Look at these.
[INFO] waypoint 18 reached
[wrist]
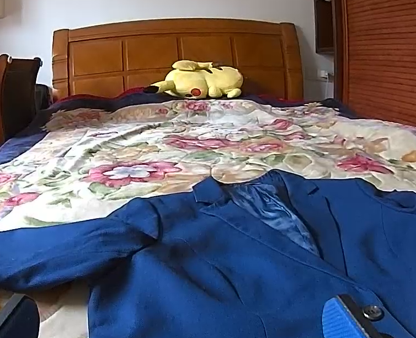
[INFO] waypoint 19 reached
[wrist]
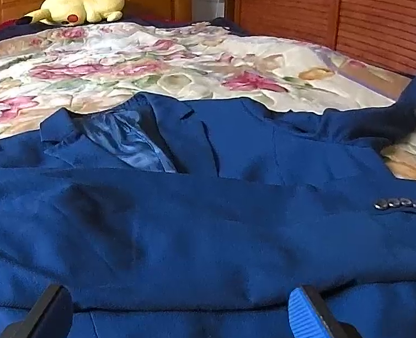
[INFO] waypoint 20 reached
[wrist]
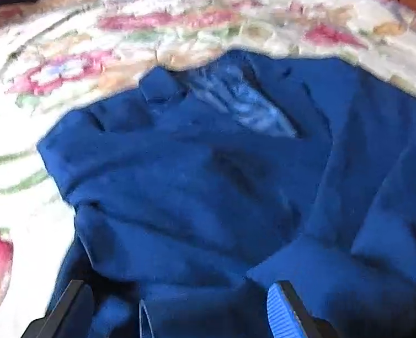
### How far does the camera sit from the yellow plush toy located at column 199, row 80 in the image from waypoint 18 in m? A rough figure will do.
1.6 metres.

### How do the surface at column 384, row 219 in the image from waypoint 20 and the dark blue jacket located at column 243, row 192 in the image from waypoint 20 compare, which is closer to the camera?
The surface at column 384, row 219 in the image from waypoint 20.

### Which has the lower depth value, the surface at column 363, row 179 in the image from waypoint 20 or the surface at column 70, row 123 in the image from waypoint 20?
The surface at column 363, row 179 in the image from waypoint 20.

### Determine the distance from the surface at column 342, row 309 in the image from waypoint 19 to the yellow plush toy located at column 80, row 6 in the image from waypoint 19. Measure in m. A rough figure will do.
1.6 metres.

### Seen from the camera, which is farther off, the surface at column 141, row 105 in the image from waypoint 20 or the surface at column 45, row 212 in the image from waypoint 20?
The surface at column 141, row 105 in the image from waypoint 20.

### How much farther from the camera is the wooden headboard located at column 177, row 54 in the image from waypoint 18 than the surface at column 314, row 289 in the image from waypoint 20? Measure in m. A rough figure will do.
1.7 metres.

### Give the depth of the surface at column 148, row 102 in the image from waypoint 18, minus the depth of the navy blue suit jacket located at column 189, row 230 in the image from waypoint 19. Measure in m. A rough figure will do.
1.3 metres.

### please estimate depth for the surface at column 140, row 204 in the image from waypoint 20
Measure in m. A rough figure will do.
0.2 metres.

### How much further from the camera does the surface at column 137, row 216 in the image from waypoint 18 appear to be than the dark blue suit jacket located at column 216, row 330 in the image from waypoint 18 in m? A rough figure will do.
0.2 metres.

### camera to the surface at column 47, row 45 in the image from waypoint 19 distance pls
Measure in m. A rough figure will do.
1.2 metres.

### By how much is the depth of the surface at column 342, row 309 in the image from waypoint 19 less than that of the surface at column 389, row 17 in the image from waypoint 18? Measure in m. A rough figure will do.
1.0 metres.

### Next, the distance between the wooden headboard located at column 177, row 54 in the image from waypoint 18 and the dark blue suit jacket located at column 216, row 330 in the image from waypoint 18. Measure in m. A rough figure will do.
1.8 metres.

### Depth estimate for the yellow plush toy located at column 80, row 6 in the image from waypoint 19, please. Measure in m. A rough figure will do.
1.3 metres.

